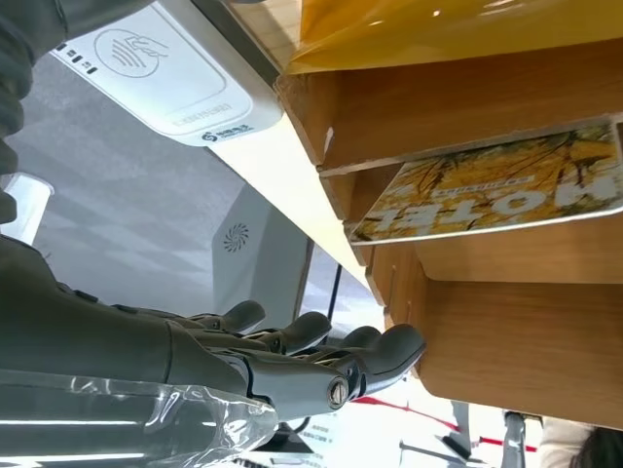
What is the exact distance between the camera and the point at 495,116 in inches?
4.57

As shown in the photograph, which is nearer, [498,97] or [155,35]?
[498,97]

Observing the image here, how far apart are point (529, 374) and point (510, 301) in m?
0.035

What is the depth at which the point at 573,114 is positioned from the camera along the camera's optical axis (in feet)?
0.340

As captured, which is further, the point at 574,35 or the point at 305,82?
the point at 305,82

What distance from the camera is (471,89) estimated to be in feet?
0.411

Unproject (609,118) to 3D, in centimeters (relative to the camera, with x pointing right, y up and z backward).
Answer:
(6.7, 2.6, -10.0)

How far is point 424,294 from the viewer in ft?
0.758

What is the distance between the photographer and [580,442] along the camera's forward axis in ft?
2.263

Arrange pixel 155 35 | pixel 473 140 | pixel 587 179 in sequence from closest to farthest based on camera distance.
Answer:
pixel 587 179, pixel 473 140, pixel 155 35

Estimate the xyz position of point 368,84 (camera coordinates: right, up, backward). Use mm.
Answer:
(20, 52, -152)

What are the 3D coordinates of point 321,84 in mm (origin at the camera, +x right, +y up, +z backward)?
(3, 50, -147)

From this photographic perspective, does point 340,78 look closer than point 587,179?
No

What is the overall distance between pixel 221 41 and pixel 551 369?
19.8 cm

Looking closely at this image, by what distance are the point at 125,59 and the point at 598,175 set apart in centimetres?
18.6

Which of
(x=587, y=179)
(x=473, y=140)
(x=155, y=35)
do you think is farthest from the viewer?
(x=155, y=35)

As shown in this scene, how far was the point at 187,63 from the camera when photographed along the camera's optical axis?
0.183m

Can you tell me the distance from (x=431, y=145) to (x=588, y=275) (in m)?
0.122

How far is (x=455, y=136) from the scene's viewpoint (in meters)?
0.121

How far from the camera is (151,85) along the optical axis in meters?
0.202

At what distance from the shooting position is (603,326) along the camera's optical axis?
0.189 meters

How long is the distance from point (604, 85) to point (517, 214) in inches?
1.93
